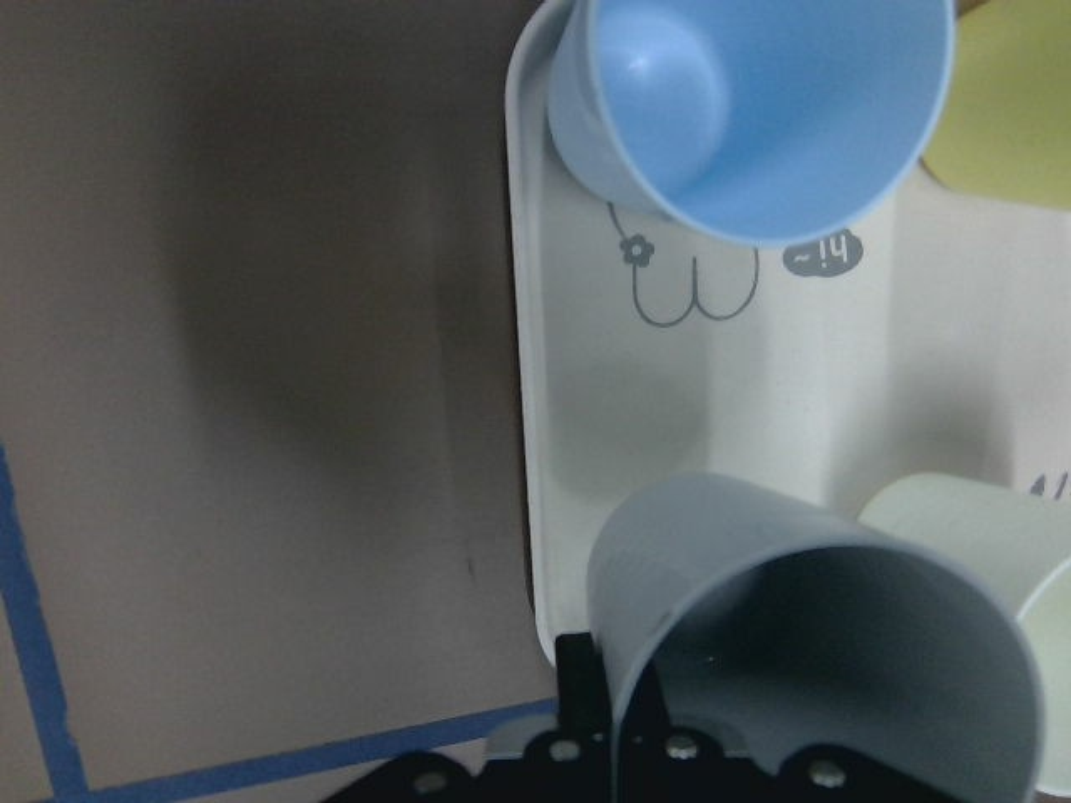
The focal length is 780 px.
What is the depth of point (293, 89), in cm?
21.0
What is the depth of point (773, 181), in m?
0.194
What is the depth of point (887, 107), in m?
0.166
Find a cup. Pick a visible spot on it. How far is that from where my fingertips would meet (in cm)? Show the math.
Where the fingertips would meet: at (600, 682), depth ~ 16.0 cm
Cup: at (760, 121), depth ~ 21.3 cm
Ahead = object depth - fingertip depth = 21.3 - 16.0 = 5.3 cm
Right of the fingertips ~ 4.8 cm
Down from the fingertips ~ -13.5 cm
Distance = sqrt(ahead**2 + right**2 + down**2) = sqrt(5.3**2 + 4.8**2 + (-13.5)**2) = 15.3 cm
